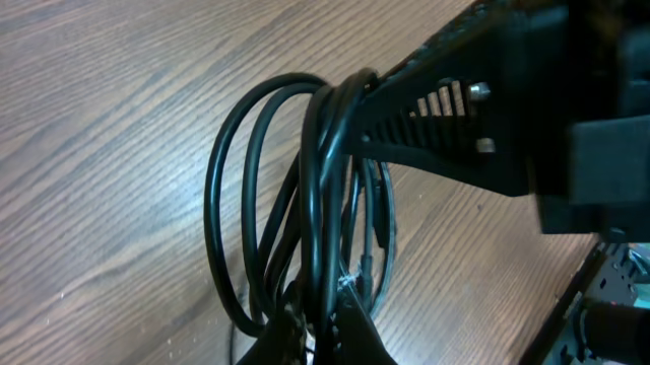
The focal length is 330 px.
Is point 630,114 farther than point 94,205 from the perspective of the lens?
No

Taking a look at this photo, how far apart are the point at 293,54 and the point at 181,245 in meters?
0.23

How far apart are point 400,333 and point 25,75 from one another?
414 mm

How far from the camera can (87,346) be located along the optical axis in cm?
25.1

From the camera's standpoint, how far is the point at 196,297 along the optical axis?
0.28 m

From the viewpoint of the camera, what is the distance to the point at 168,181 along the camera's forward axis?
0.960ft

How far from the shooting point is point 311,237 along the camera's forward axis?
92 mm

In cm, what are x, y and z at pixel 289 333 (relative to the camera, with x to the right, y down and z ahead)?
(-0.7, 3.0, 6.5)

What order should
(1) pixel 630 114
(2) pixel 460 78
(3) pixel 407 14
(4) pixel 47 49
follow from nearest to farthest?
(1) pixel 630 114 → (2) pixel 460 78 → (4) pixel 47 49 → (3) pixel 407 14

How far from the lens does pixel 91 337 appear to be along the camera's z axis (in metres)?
0.25

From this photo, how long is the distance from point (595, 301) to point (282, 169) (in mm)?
409

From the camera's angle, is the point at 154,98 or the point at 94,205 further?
the point at 154,98

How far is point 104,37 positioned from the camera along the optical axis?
0.30m

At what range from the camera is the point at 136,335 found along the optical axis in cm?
26.3

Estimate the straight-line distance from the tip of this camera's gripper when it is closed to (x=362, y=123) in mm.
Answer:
73

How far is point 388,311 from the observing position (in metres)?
0.34

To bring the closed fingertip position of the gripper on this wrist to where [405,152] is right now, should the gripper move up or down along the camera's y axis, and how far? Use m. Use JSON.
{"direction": "up", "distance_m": 0.046}

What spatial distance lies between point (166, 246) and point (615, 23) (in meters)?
0.30

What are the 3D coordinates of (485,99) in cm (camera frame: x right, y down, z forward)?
(5.2, -2.7, 10.6)

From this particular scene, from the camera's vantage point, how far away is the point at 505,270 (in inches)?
15.84

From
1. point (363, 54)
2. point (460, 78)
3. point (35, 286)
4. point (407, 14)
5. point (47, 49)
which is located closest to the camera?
point (460, 78)

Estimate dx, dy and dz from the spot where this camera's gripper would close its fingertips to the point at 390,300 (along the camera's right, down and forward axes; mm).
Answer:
(68, 89, 248)

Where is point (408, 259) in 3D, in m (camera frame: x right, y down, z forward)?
(0.090, 0.083, 0.360)

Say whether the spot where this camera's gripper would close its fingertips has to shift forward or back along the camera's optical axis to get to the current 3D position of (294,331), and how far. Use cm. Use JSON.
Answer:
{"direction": "back", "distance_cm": 2.8}

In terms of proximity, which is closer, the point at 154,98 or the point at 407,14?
the point at 154,98

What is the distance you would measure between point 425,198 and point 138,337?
310mm
